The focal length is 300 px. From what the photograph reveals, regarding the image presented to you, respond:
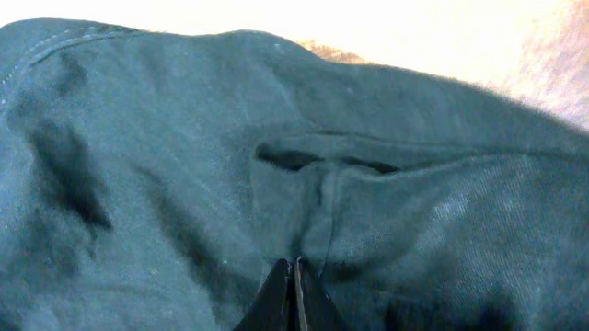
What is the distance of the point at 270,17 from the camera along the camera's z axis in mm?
112

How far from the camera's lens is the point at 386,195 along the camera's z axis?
0.112 meters

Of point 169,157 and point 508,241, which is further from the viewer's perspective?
point 169,157

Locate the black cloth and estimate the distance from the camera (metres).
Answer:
[185, 165], 0.126 metres

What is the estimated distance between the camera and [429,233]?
11.0cm

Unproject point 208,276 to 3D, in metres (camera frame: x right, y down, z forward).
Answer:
(-0.033, 0.045, 0.119)

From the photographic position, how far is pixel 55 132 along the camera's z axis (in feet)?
0.406

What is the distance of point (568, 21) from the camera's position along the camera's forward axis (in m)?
0.092

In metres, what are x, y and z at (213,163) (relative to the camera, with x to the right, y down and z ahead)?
(-0.032, 0.000, 0.124)

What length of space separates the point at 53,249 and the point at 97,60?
81mm

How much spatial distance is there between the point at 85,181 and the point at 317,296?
0.112m

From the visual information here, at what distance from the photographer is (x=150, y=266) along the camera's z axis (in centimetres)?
12.2

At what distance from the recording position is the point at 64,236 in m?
0.122

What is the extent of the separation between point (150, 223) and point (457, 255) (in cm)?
12.0

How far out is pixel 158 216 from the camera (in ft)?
0.406

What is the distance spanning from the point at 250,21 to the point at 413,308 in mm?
125
